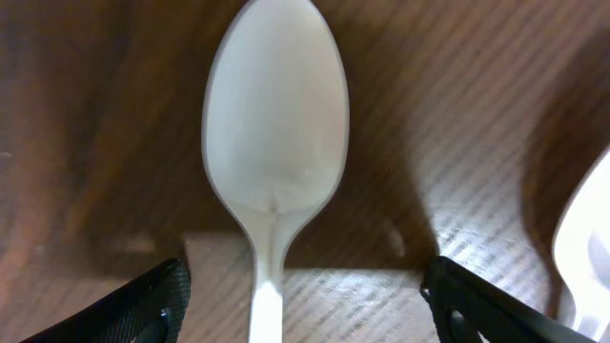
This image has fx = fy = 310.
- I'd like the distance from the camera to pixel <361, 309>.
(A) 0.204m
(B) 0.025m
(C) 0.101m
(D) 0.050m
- C
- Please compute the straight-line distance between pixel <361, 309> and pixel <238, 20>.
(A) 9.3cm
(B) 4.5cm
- A
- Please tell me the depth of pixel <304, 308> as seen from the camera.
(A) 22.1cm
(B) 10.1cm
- B
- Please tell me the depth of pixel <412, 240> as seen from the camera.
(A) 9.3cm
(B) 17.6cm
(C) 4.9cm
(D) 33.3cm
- A
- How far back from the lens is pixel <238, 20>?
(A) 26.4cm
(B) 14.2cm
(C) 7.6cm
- C
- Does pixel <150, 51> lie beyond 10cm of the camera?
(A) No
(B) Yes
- A
